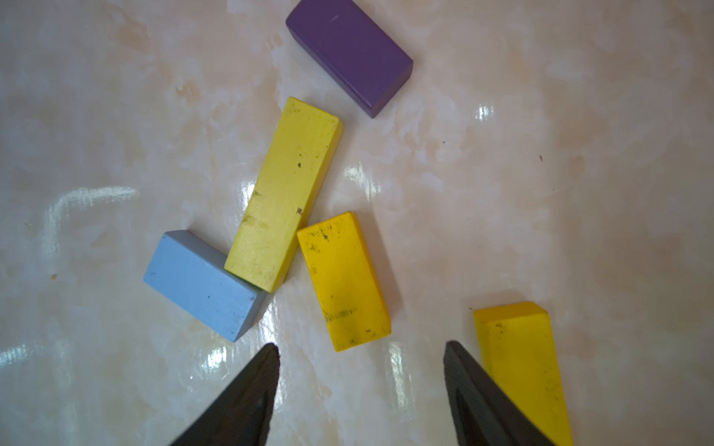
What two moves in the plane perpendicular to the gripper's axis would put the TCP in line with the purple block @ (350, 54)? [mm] The sideways and vertical offset from the gripper's axis to the purple block @ (350, 54) is 5 mm left and 100 mm up.
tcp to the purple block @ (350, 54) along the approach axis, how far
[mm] Along the tool axis, the purple block @ (350, 54) sits beyond the tool tip by 83 mm.
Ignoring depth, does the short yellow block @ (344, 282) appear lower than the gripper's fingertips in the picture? No.
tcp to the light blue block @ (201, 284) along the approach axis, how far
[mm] Along the tool axis, the light blue block @ (201, 284) sits beyond the tool tip by 43 mm.
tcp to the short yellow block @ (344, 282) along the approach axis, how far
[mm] Along the tool axis, the short yellow block @ (344, 282) sits beyond the tool tip by 37 mm.
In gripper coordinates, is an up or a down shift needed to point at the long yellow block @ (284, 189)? To aim directly at the long yellow block @ (284, 189), the end effector must shift, in its own frame, up.
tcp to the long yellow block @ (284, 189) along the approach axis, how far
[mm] Along the tool axis, the long yellow block @ (284, 189) sits beyond the tool tip by 59 mm.
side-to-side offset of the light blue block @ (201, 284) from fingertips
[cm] Taken left-right from the claw, the light blue block @ (201, 284) is located 8.5 cm left.
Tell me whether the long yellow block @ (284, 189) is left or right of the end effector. Relative to my fingers, the long yellow block @ (284, 189) is on my left.
